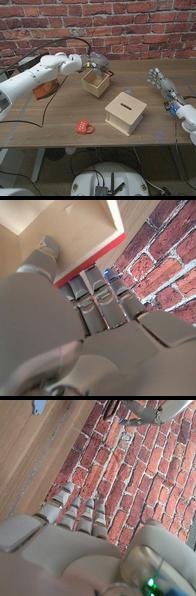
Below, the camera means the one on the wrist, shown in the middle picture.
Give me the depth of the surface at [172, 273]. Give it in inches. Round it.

I'd say 16 in.

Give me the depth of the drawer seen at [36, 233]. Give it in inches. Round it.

I'd say 6 in.

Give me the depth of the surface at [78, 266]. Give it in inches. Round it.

I'd say 5 in.

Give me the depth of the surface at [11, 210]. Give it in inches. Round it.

I'd say 5 in.

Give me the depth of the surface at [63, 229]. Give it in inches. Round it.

I'd say 5 in.

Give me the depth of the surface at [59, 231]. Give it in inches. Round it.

I'd say 5 in.

